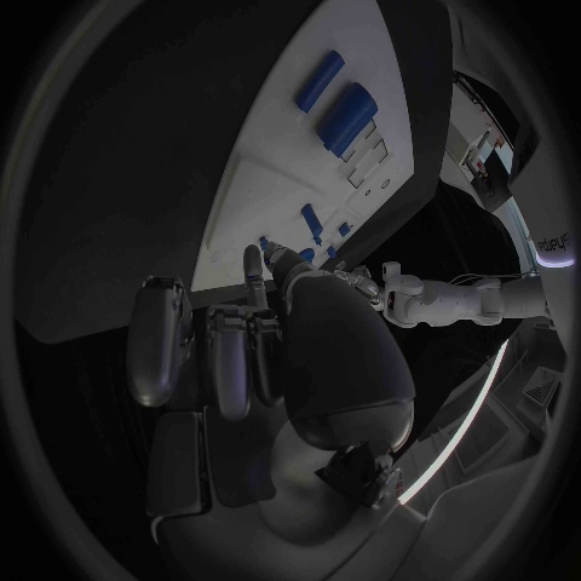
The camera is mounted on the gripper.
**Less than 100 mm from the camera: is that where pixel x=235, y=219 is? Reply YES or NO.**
NO.

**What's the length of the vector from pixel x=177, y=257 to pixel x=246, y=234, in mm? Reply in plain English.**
As the crow flies, pixel x=177, y=257 to pixel x=246, y=234 is 102 mm.

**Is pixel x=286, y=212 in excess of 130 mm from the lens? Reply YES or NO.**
YES.

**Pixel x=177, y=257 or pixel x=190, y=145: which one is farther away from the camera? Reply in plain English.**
Given pixel x=177, y=257 and pixel x=190, y=145, the farther one from the lens is pixel x=177, y=257.

